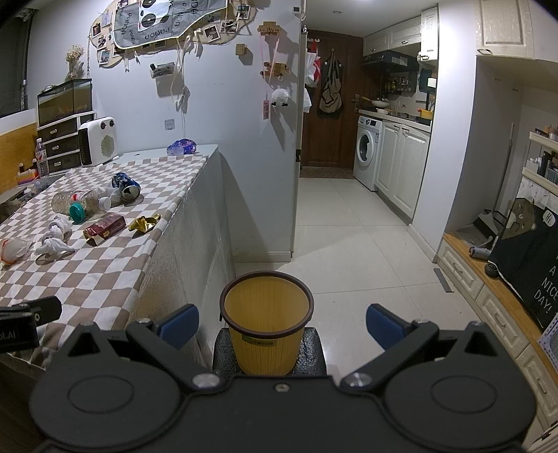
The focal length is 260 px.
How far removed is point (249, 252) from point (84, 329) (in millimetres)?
1560

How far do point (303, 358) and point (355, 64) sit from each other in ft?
11.396

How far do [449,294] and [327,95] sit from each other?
9.096 feet

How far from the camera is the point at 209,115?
1.176 m

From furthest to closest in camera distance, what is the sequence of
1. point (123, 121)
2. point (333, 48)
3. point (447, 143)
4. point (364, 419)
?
point (333, 48) → point (447, 143) → point (123, 121) → point (364, 419)

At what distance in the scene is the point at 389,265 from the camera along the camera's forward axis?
5.514 feet

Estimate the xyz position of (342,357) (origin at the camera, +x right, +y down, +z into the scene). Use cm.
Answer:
(26.4, 52.6, 108.0)

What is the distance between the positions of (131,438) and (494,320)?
1.646 m

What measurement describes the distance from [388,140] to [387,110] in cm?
69.6

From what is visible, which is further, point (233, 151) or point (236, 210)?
point (236, 210)

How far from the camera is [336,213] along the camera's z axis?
231.8 centimetres

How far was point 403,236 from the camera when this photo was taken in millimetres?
2008

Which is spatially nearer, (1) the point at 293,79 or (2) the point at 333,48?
(1) the point at 293,79

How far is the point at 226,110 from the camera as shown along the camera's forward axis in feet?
3.846

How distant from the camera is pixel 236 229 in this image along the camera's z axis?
1534mm

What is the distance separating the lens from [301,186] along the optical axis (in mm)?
2881

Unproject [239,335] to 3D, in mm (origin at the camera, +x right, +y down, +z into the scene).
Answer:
(-113, 233, 613)

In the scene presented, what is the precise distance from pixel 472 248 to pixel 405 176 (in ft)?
3.324

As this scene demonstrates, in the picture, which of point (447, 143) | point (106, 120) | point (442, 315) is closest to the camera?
point (106, 120)

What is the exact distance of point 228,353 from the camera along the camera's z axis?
31.86 inches

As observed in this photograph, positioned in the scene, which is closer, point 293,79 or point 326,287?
point 293,79

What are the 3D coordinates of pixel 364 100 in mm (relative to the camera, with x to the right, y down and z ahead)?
(1055, -1874, 2978)

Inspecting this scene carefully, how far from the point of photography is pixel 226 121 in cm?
120.3
